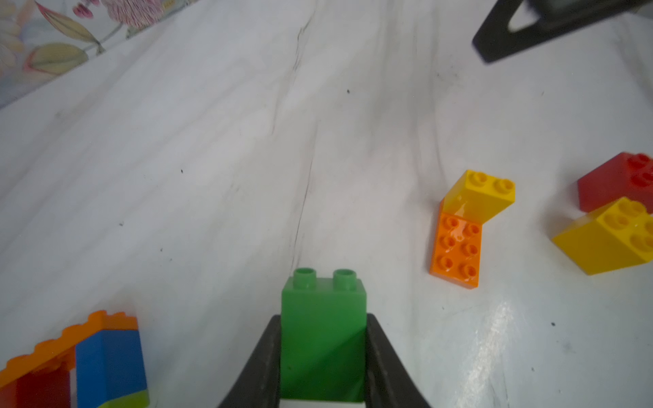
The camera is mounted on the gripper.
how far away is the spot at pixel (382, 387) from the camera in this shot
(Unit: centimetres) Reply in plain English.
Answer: Looking through the camera, the spot at pixel (382, 387) is about 6.5 centimetres away.
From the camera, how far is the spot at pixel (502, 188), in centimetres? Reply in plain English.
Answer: Relative to the camera, the spot at pixel (502, 188) sits at a depth of 15.1 centimetres.
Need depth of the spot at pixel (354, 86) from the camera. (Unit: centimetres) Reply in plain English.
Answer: From where the picture was taken, the spot at pixel (354, 86) is about 27.8 centimetres away.
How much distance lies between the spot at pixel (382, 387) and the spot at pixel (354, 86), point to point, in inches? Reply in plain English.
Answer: distance from the spot at pixel (382, 387) to the spot at pixel (354, 86) is roughly 11.0 inches
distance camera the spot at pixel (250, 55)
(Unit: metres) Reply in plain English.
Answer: In camera coordinates, the spot at pixel (250, 55) has a depth of 0.321 metres.
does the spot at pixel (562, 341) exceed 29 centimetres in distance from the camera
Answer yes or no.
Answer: no
